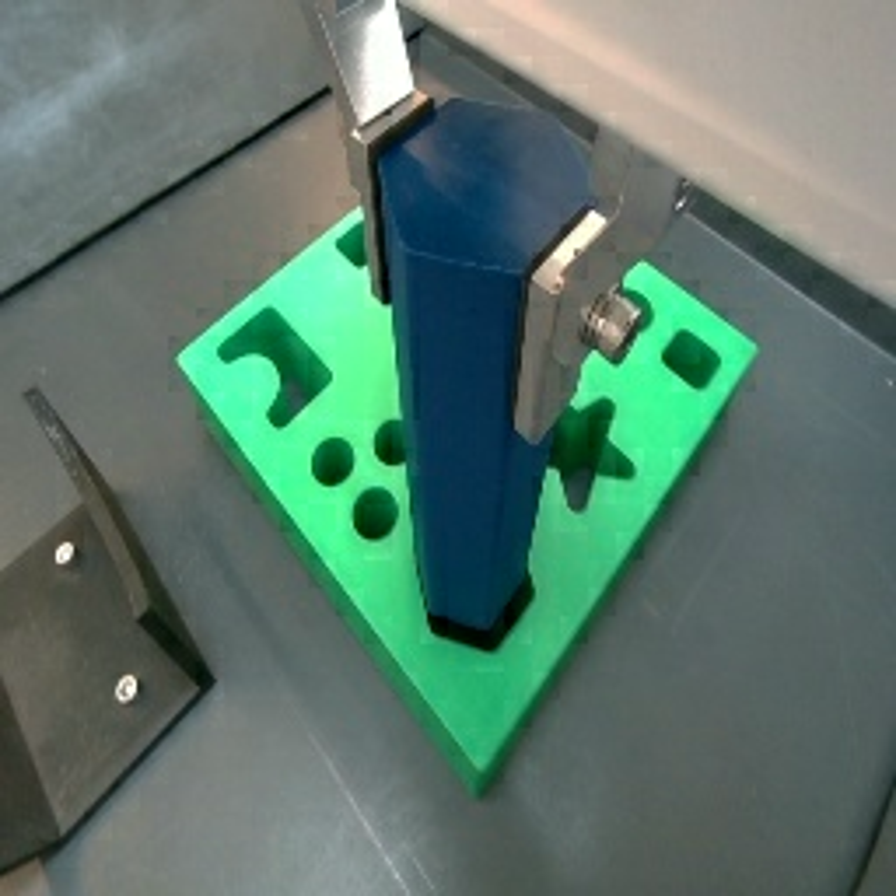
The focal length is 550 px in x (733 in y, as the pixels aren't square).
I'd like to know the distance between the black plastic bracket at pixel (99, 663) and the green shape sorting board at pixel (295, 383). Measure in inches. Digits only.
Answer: 6.0
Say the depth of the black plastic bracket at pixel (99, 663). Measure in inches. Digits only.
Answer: 10.5
